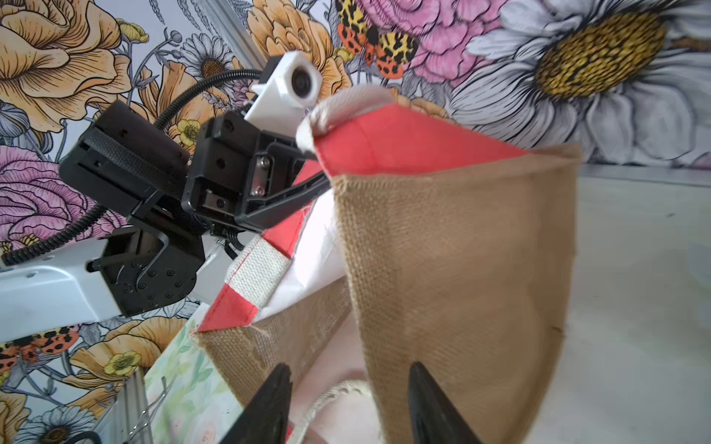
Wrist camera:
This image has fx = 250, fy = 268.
camera proximity the spot at (638, 398) vs the spot at (209, 192): The spot at (209, 192)
the spot at (207, 157) to the spot at (111, 184) dist: 0.092 m
camera-to-spot at (66, 400) distance: 0.537 m
the spot at (207, 157) depth (from camera): 0.166 m
the spot at (111, 184) distance from lens: 0.191 m
the spot at (280, 195)/the spot at (334, 424) closer to camera: The spot at (280, 195)
